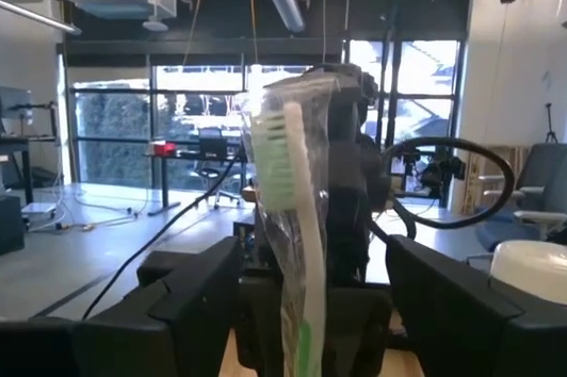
Input: How should I move, left or right, to get my gripper in line with the white cap? Tell me briefly.
Output: right
Input: How much reach is still needed along the approach axis to get level with the white cap in millimetres? Tell me briefly.
Output: Roughly 187 mm.
Input: What's the tool-frame vertical offset between the gripper's line and the white cap in millimetres? Tell me briefly.
Output: 132 mm down in the wrist view.
